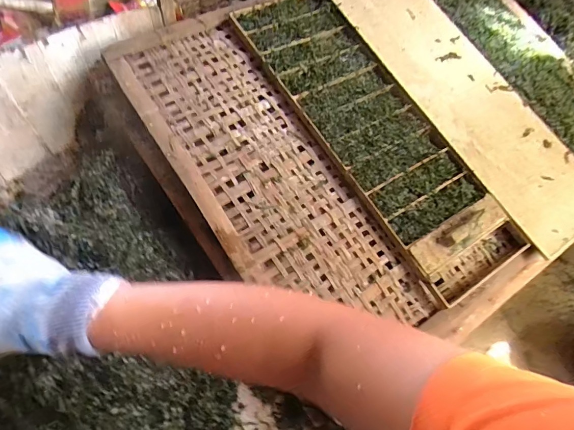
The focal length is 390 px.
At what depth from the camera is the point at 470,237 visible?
70.0 centimetres

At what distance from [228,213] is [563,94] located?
76.0 cm

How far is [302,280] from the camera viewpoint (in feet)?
2.09

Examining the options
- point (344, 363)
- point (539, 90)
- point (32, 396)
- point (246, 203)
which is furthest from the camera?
point (539, 90)

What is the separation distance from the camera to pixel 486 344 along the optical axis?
1.42 metres

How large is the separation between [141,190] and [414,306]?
530 mm

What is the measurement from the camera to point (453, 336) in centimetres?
67.4

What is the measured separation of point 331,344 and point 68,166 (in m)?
0.79

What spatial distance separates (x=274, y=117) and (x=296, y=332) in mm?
550

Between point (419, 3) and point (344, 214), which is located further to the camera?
point (419, 3)

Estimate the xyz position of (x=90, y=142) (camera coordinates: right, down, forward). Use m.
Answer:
(-0.433, -0.159, 0.876)

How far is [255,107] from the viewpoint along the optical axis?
0.76 metres

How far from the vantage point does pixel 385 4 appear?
0.85 m

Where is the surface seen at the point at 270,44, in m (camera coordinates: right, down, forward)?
(-0.032, -0.345, 0.796)

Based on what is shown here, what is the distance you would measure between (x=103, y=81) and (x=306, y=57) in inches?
15.76

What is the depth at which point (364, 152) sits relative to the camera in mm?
737

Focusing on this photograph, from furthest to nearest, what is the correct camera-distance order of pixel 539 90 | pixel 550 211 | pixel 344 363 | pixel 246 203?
pixel 539 90 → pixel 550 211 → pixel 246 203 → pixel 344 363

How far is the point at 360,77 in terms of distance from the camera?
80.9 centimetres

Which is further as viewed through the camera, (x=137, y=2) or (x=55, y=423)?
(x=137, y=2)

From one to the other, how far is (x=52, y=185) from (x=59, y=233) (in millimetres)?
215

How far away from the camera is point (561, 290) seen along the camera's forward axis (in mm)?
1535

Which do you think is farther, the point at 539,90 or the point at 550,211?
the point at 539,90

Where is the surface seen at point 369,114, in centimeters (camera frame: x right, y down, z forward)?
(16.3, -19.8, 77.2)
